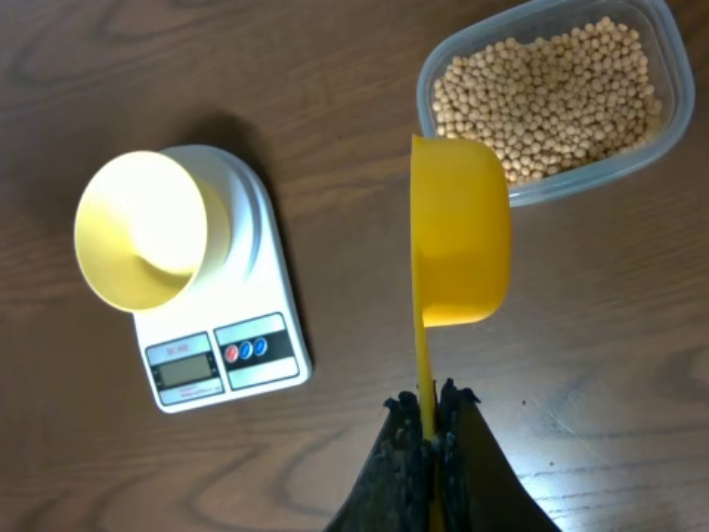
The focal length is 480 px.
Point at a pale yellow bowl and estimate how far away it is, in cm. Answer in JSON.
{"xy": [152, 226], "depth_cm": 39.5}
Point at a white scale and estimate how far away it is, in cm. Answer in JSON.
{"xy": [222, 346], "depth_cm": 40.5}
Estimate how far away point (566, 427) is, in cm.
35.5
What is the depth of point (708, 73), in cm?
33.9
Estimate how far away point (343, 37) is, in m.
0.41
